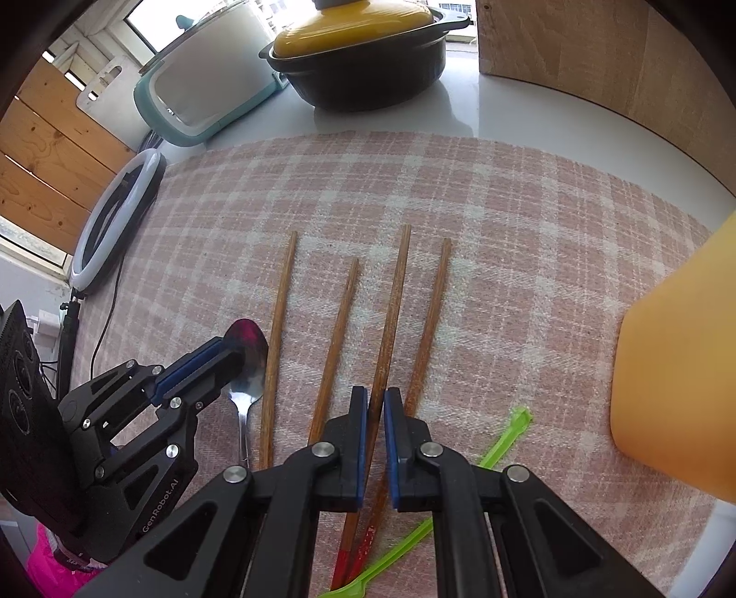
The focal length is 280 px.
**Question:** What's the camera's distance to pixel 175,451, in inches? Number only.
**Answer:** 4

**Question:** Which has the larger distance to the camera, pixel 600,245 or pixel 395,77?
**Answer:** pixel 395,77

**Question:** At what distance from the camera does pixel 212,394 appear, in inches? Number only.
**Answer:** 5

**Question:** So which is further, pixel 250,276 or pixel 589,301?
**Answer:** pixel 250,276

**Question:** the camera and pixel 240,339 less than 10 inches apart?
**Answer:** Yes

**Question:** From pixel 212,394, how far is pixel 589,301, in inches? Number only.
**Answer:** 8

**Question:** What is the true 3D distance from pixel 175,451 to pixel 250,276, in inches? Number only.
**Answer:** 5

